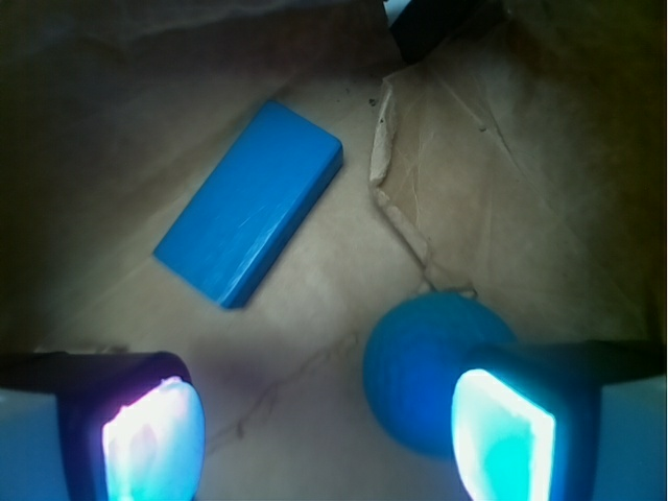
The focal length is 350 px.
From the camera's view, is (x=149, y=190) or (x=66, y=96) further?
(x=149, y=190)

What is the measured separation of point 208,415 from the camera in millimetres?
108

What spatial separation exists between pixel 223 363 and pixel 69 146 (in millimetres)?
81

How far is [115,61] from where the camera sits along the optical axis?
8.8 cm

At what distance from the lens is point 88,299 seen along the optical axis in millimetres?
113

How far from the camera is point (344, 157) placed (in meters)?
0.121

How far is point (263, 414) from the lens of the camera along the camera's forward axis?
10.8cm

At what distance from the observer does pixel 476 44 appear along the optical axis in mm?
110

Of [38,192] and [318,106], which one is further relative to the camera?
[318,106]

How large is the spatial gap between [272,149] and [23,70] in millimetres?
67

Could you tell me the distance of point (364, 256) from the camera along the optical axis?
0.116 metres

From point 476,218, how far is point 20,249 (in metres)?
0.149

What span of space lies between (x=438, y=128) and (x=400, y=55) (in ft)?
0.099

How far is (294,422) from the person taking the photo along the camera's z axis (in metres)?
0.108

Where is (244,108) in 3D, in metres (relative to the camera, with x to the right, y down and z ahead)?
(-0.025, -0.051, 0.117)

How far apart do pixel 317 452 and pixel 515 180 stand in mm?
113

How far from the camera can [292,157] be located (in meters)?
0.107

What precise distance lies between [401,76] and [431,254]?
0.206ft

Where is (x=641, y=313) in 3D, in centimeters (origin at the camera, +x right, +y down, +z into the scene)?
(11.4, 2.1, 11.1)

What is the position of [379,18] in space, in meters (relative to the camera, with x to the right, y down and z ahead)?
(0.021, -0.082, 0.114)
